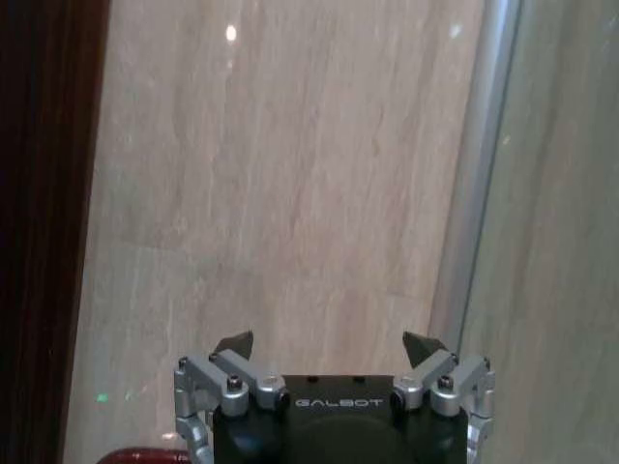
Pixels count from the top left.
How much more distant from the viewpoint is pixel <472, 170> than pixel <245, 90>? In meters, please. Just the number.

0.065

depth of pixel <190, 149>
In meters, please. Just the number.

0.394

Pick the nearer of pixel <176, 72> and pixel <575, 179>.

pixel <176, 72>

